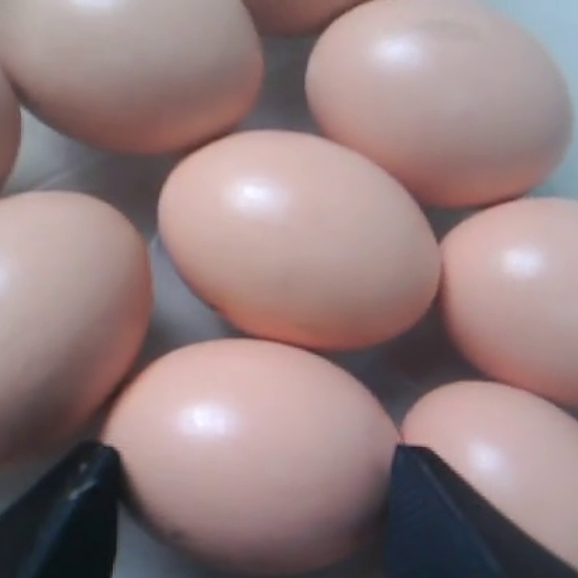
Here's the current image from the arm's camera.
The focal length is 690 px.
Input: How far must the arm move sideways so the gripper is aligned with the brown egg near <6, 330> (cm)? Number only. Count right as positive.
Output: -3.7
